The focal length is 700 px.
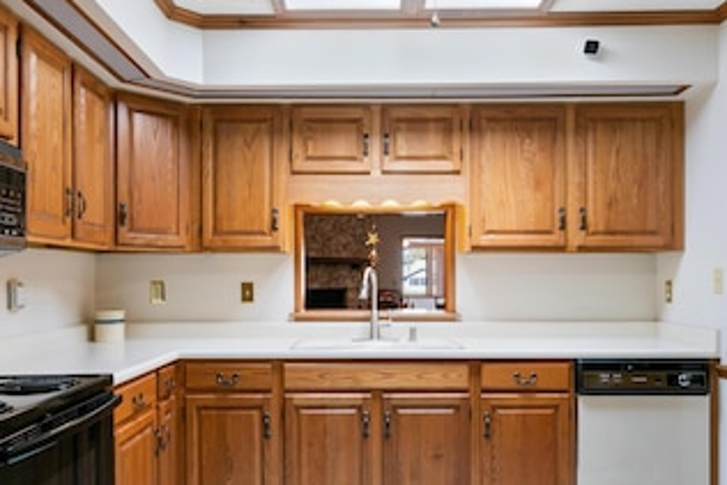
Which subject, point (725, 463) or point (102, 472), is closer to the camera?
point (102, 472)

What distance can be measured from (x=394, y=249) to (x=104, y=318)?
5.00 ft

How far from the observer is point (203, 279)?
3.76m

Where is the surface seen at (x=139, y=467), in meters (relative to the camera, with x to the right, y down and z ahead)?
(-0.85, 0.86, 2.60)

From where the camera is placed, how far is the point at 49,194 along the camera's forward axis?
2.50m

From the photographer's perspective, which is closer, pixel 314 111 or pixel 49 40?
pixel 49 40

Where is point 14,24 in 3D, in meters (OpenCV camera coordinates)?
(-1.12, -0.69, 2.29)

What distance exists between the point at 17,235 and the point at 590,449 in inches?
98.0

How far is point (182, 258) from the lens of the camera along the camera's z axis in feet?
12.3

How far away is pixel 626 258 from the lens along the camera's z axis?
12.5ft

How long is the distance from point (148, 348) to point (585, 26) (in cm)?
249

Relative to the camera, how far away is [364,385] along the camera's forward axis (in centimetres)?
314

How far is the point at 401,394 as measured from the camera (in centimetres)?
314

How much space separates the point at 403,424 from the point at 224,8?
6.62 ft

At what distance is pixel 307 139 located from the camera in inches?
140

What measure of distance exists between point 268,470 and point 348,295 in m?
1.07

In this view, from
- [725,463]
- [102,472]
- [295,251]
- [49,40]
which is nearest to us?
[102,472]

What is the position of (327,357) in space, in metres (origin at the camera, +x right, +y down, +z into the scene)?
(-0.16, 0.52, 3.14)

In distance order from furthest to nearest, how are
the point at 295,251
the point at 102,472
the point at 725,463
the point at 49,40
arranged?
the point at 295,251
the point at 725,463
the point at 49,40
the point at 102,472

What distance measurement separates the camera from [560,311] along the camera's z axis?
381cm

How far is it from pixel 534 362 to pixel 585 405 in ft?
0.97

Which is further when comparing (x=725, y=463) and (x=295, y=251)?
(x=295, y=251)

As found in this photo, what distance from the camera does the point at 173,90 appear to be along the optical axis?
330cm
